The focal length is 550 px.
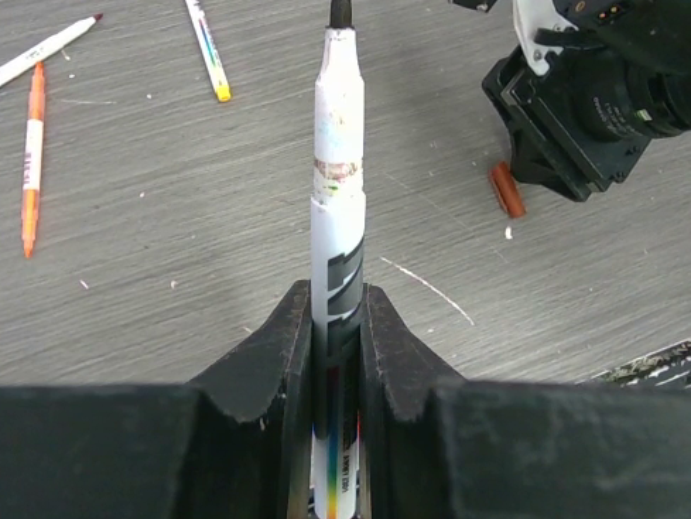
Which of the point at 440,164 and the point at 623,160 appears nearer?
the point at 623,160

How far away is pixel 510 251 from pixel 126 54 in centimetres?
31.1

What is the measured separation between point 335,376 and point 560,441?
0.085 metres

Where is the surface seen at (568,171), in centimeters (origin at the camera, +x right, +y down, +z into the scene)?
(13.3, -5.2, 32.8)

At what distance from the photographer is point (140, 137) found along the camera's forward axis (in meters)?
0.379

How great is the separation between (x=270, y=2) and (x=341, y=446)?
37.6 centimetres

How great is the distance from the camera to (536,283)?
1.311 feet

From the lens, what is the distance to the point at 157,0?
399 millimetres

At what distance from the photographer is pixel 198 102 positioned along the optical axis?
389 millimetres

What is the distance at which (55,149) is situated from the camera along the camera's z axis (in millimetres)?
370

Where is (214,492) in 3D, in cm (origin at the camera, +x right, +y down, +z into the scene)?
(-1.0, 1.8, 4.4)

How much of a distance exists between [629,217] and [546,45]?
7.60 inches

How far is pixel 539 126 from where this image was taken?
311mm

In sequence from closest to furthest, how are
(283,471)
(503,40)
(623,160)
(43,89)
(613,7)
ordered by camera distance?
(283,471) → (613,7) → (623,160) → (43,89) → (503,40)

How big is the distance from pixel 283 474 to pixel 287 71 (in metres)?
0.377

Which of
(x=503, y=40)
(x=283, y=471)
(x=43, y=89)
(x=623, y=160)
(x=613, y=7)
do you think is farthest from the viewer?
(x=503, y=40)

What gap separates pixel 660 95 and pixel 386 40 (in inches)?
8.73

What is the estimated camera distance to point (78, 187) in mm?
368

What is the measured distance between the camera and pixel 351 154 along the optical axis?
9.2 centimetres

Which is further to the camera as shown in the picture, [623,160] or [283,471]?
[623,160]

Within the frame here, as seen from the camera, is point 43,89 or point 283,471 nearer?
point 283,471

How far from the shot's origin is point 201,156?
1.256ft

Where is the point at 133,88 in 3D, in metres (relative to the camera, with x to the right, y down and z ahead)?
(-0.150, -0.121, 0.385)
